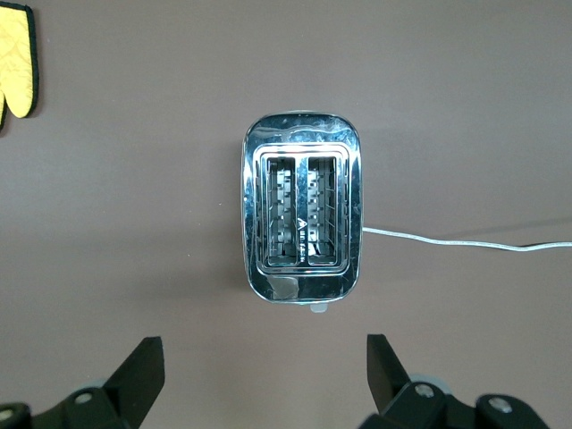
What is the separation between the fingertips and the toaster at pixel (301, 220)?
28.5 centimeters
